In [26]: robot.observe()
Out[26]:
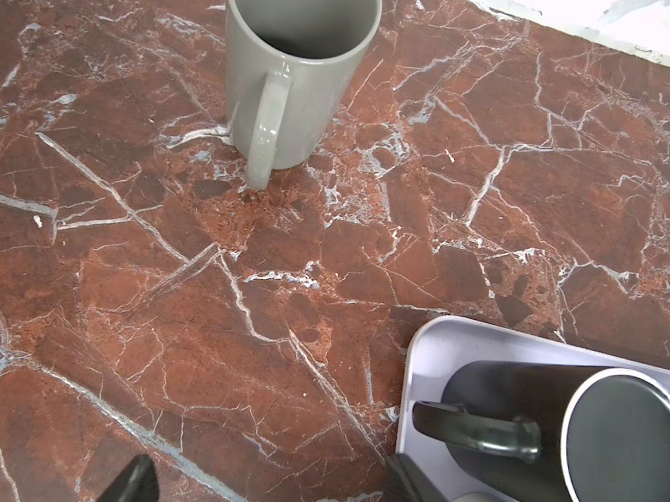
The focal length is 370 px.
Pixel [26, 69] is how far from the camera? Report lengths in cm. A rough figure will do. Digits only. 25
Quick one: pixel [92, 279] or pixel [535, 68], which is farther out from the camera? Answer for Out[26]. pixel [535, 68]
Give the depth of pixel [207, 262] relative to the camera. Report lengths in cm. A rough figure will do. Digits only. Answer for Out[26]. 26
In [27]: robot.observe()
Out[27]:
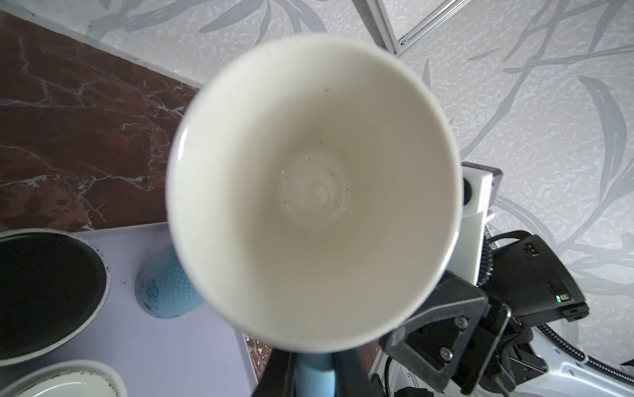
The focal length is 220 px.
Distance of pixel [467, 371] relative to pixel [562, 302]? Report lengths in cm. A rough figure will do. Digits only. 10
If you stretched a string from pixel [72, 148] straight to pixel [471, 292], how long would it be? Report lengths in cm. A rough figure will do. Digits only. 44
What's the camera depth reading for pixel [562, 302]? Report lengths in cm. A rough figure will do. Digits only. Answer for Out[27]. 18
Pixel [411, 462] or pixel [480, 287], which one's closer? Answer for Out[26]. pixel [411, 462]
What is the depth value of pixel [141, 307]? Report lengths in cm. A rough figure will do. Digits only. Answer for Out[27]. 26
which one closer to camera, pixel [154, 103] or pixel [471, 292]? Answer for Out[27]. pixel [471, 292]
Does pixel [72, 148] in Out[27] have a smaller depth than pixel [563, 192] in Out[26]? Yes.
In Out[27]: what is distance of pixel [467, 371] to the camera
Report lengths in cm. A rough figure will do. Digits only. 15
